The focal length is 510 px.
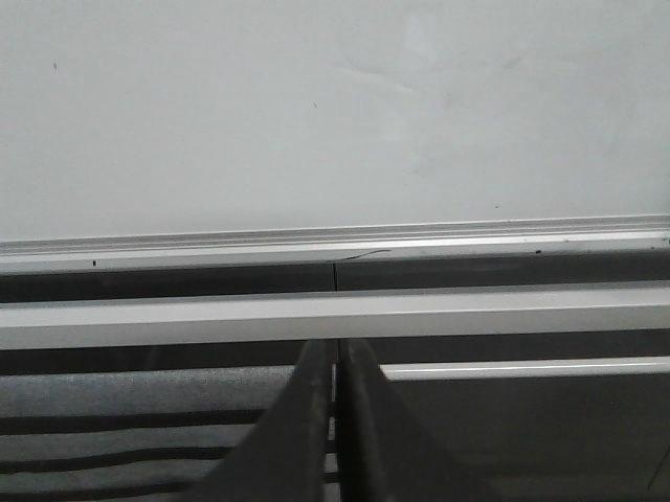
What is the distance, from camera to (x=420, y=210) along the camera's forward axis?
24.9 centimetres

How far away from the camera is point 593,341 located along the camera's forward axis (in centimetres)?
30.8

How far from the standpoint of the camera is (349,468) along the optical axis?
85 millimetres

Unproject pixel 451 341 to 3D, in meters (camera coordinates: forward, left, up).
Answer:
(0.310, -0.069, -0.067)

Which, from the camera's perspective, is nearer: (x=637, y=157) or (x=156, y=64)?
(x=156, y=64)

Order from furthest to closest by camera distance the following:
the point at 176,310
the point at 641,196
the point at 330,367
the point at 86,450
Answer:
the point at 86,450 > the point at 176,310 > the point at 641,196 > the point at 330,367

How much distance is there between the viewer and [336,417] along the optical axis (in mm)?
101

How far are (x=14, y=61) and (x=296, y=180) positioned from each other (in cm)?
12.1

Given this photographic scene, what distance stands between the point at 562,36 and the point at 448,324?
0.158m

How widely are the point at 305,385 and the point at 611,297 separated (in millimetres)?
247

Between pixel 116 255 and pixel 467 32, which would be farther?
pixel 116 255

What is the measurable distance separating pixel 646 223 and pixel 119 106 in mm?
246

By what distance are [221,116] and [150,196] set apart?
5.5 cm

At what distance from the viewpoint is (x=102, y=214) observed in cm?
24.9

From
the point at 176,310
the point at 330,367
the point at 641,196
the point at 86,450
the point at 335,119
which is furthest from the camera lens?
the point at 86,450

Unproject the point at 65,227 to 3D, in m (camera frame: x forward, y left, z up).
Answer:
(0.254, 0.132, 0.001)

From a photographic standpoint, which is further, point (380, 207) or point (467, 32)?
point (380, 207)

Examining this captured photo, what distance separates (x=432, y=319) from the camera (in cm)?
28.7

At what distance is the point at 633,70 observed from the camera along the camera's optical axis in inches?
8.20

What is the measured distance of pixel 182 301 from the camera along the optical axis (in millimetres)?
284

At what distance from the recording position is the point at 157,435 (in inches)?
13.40

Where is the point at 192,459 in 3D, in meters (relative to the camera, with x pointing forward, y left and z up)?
(0.357, 0.098, -0.157)

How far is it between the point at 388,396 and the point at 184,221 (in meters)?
0.187
